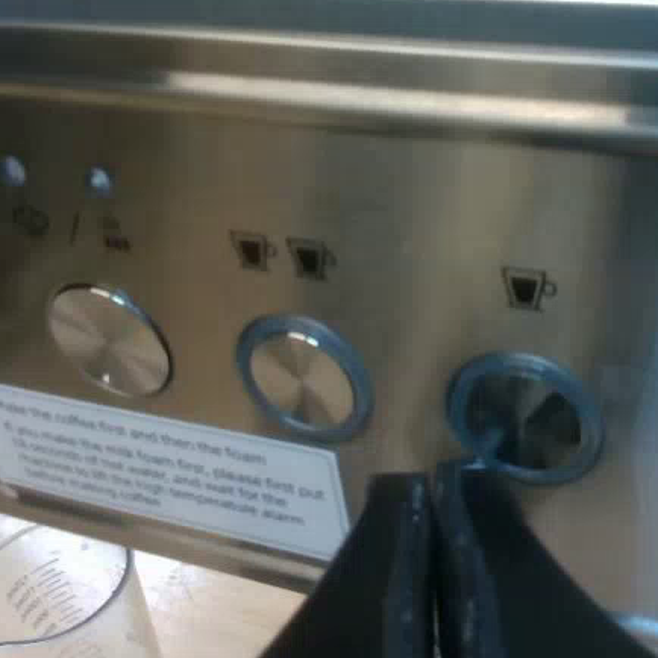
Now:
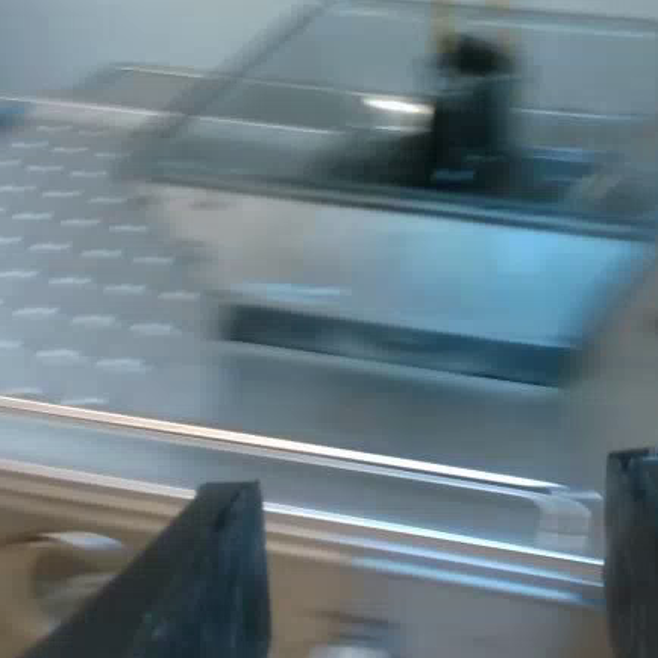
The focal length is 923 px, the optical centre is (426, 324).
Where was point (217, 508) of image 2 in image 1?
on the gripper
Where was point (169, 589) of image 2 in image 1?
on the gripper
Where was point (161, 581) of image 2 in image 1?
on the gripper
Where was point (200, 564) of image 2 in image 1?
on the gripper
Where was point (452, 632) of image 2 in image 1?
out of view
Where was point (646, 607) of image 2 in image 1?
on the gripper
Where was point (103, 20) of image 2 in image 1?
out of view
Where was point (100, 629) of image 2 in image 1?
on the gripper
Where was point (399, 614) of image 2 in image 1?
out of view
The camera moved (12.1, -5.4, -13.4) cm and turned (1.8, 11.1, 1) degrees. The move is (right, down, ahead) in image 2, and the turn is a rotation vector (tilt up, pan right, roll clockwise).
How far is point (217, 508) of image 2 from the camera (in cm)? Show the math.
Same point in image 1: it moves with the camera, so can't triangulate
Depth ~ 10.9 cm
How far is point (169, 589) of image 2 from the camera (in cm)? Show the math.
Same point in image 1: it moves with the camera, so can't triangulate
Depth ~ 8.9 cm
